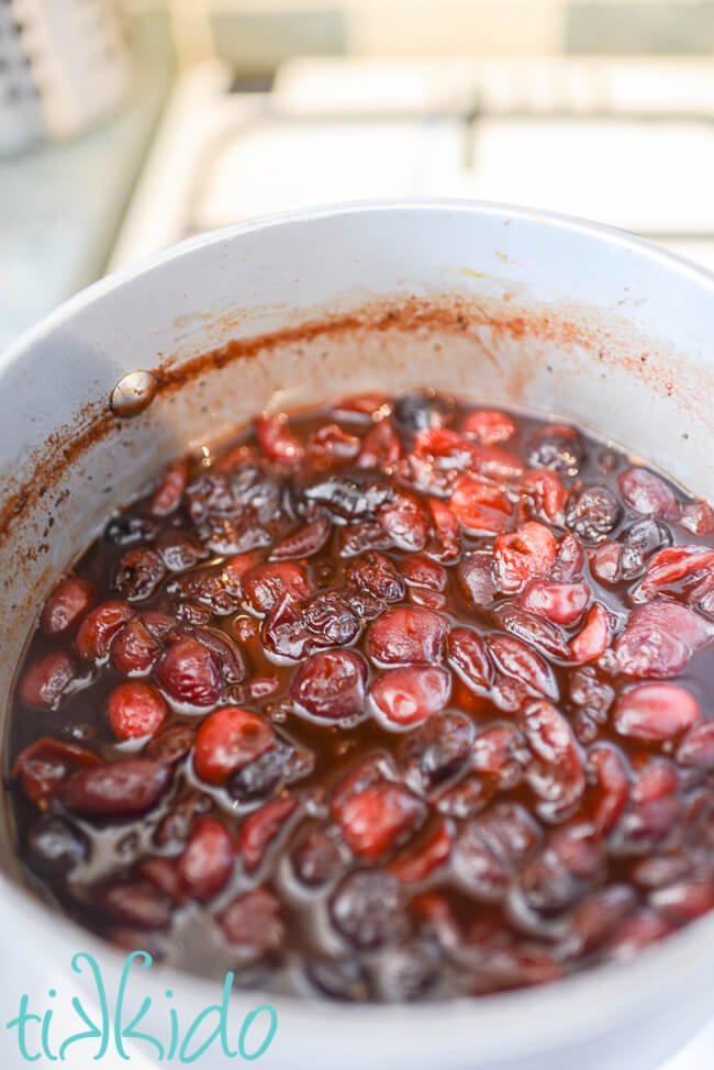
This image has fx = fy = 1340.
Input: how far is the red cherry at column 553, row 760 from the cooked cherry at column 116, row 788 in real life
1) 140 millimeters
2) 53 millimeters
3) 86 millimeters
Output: 3) 86 millimeters
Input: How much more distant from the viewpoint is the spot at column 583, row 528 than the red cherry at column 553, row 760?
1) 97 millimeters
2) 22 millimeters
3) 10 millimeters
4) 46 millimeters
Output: 4) 46 millimeters
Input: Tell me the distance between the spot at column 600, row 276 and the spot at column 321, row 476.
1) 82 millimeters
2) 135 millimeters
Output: 1) 82 millimeters
